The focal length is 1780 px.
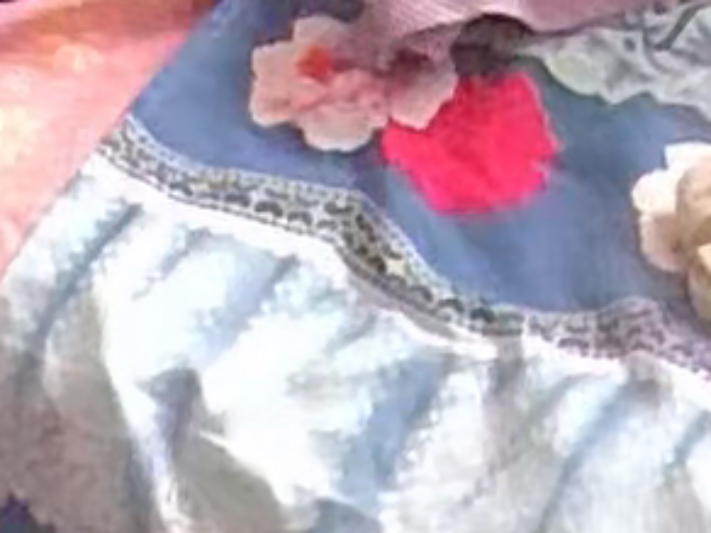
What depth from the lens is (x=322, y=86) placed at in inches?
28.54

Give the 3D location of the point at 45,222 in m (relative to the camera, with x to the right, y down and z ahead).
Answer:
(-0.115, -0.017, 0.669)

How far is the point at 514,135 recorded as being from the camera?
694 millimetres

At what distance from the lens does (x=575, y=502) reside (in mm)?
583

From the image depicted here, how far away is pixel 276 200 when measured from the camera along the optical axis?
686 millimetres

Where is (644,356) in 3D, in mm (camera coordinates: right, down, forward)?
(102, 32, 625)

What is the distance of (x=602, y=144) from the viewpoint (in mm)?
699

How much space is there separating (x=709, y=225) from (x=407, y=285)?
0.114 metres

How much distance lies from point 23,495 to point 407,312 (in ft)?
0.510

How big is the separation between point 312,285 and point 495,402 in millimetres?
89

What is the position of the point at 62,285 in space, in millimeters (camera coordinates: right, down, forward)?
(-106, 7, 656)

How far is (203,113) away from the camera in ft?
2.368

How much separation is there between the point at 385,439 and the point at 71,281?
0.130 metres

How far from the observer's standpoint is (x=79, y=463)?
2.109 ft

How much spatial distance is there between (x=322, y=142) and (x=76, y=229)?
106 millimetres

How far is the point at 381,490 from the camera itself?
0.612m

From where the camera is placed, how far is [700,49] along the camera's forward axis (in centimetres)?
73.0

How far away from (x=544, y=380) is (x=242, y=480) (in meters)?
0.110
